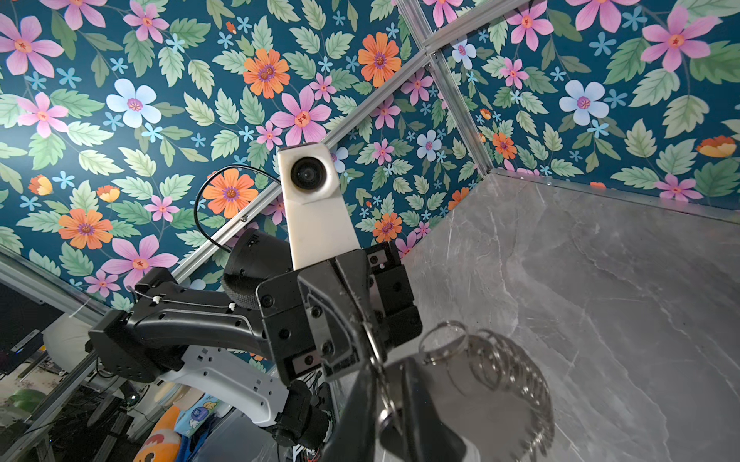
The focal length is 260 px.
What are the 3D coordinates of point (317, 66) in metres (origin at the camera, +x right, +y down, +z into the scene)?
(-0.176, -0.368, 0.648)

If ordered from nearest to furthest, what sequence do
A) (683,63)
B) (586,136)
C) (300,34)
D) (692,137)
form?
(683,63) → (692,137) → (586,136) → (300,34)

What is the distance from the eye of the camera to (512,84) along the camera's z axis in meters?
0.59

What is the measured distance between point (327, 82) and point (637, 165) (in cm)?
68.8

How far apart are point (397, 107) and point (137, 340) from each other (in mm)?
705

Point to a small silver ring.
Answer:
(386,401)

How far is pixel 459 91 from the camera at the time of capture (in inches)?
29.96

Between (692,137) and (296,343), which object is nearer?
(296,343)

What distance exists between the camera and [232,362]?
423 millimetres

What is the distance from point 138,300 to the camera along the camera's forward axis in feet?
1.03

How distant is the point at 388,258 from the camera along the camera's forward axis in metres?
0.21

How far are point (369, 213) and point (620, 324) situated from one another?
610 mm

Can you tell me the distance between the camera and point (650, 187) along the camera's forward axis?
19.31 inches

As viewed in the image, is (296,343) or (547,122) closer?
(296,343)

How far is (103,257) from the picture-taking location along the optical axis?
0.60 m

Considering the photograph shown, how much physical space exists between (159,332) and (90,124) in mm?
525

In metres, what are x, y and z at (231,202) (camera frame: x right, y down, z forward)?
(-0.400, -0.049, 0.660)

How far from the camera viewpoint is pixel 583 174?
59.6 cm
